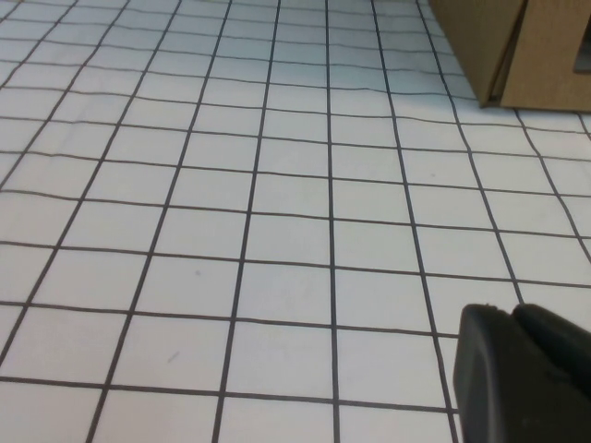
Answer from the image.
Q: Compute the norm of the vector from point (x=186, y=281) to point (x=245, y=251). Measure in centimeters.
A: 4 centimeters.
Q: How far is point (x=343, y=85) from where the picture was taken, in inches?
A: 17 inches.
